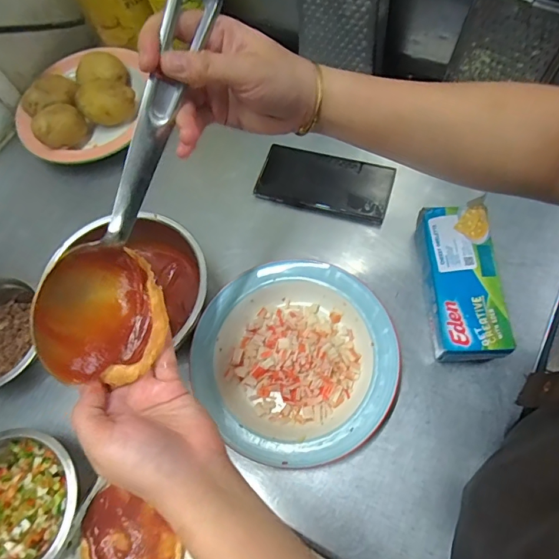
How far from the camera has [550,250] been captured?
0.484 metres

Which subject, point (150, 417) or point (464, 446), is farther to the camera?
point (464, 446)

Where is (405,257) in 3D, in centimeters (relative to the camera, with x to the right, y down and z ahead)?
(14.9, -2.6, 50.6)

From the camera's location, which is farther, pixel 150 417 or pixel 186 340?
pixel 186 340

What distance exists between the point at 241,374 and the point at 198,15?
1.062 ft

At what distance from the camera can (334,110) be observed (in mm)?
330

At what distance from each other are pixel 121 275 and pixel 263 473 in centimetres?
25.1

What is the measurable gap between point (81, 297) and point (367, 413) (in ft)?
0.911

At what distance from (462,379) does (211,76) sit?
14.51 inches

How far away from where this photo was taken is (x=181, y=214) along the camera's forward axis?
53.4 cm

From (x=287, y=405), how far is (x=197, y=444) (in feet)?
0.574

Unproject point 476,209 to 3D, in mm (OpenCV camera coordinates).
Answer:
(213, -75, 461)

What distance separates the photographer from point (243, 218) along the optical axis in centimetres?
54.4

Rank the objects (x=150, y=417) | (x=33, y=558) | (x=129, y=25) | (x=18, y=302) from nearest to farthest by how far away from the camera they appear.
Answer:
(x=150, y=417) < (x=33, y=558) < (x=18, y=302) < (x=129, y=25)

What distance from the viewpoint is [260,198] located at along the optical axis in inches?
22.01

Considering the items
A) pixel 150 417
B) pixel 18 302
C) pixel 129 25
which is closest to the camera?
pixel 150 417

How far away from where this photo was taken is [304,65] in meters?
0.313

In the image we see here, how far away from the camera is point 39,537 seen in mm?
408

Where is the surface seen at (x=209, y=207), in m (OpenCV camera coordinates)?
(-0.087, -0.091, 0.546)

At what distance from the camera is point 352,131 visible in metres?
0.340

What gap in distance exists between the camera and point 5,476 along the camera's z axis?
0.446 metres

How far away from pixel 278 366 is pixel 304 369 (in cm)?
2.7

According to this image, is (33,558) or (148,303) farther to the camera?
(33,558)
